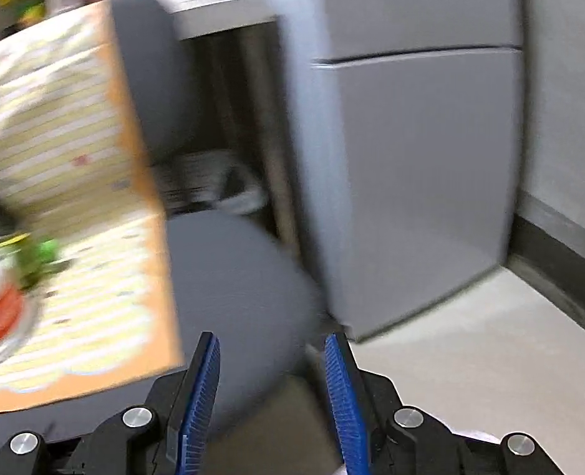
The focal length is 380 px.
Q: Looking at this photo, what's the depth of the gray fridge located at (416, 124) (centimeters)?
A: 63.9
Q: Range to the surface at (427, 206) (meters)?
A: 0.738
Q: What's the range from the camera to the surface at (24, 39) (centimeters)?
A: 41.4
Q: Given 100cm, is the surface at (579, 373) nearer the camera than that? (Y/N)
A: Y
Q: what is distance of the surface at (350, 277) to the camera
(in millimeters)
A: 745
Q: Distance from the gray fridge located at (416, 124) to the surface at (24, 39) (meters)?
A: 0.662
